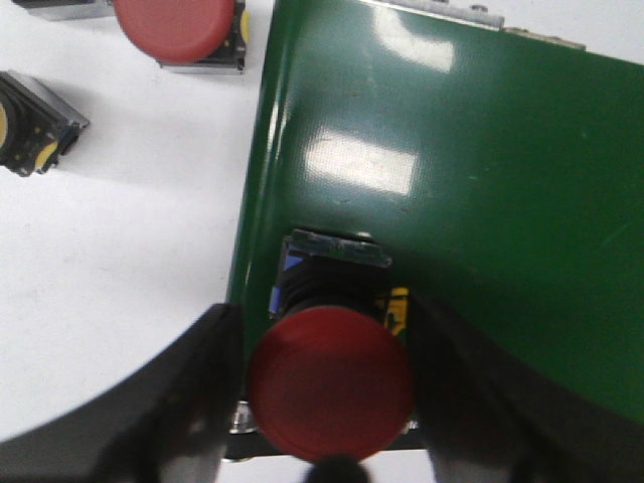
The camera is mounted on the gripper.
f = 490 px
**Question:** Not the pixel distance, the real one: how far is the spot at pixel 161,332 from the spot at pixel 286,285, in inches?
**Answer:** 5.4 inches.

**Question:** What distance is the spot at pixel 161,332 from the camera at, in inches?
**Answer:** 10.1 inches.

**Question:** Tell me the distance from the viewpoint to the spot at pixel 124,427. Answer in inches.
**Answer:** 2.6 inches.

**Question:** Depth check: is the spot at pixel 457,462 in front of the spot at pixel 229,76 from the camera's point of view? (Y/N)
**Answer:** Y.

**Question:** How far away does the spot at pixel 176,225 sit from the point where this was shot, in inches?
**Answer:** 9.7 inches.

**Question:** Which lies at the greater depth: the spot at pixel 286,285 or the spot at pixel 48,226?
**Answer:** The spot at pixel 48,226.

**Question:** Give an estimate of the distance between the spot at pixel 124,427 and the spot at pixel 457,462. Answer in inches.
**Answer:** 2.4 inches.

